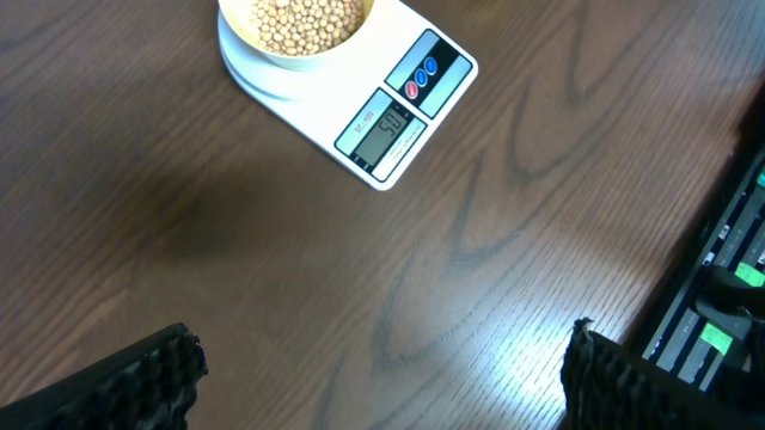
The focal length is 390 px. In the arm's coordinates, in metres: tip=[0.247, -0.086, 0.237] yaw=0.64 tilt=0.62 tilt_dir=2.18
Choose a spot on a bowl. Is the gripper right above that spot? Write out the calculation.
Bowl: at (294, 35)
Where the gripper would land: (378, 301)
Offset right in the image ≈ -0.071 m
Offset up in the image ≈ 0.213 m
Image right, in the arm's axes = (cos(yaw), sin(yaw)) = (cos(0.64), sin(0.64)) = (0.802, 0.597)
Image up, in the arm's axes = (-sin(yaw), cos(yaw)) = (-0.597, 0.802)
Move = offset right · image right + offset up · image up = -0.071 · (0.802, 0.597) + 0.213 · (-0.597, 0.802) = (-0.184, 0.128) m
Goal = tip + move = (0.247, -0.086) + (-0.184, 0.128) = (0.063, 0.042) m
Length of the move = √((-0.184)² + 0.128²) = 0.224 m
Lined up (within 0.02 m)? 0.224 ≥ 0.02, so no
